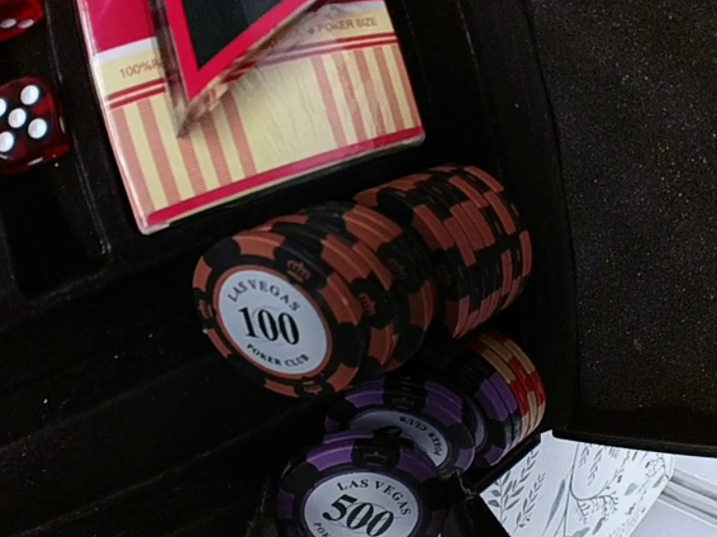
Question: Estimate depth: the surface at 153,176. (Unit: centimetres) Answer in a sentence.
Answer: That's 7 cm.

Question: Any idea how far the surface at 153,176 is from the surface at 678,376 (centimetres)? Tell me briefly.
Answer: approx 15 cm

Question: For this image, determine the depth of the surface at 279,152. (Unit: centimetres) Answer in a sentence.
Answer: I'd say 8 cm.

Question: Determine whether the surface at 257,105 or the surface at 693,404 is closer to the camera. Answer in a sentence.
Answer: I'd say the surface at 257,105.

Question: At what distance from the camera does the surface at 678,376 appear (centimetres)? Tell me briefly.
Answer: Close to 11 cm.

